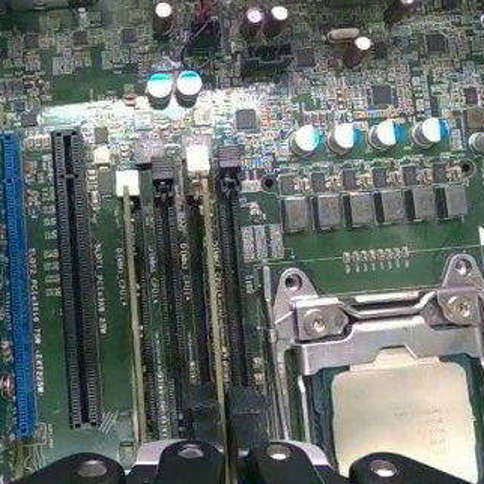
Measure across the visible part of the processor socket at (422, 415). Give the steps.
Physical size ≈ 4.3 cm
Edges: (332, 419), (472, 413)
Size in pixels = √((472 - 332)² + (419 - 413)²) = 140 px
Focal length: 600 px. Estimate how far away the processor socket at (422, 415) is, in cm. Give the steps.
Depth = focal length × physical size / size in pixels = 600 × 4.3 / 140 = 18.4 cm
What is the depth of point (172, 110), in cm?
19.5
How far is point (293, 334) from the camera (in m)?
0.187
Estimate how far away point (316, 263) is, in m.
0.191
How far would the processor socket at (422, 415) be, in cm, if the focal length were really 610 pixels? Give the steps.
Depth = focal length × physical size / size in pixels = 610 × 4.3 / 140 = 18.7 cm
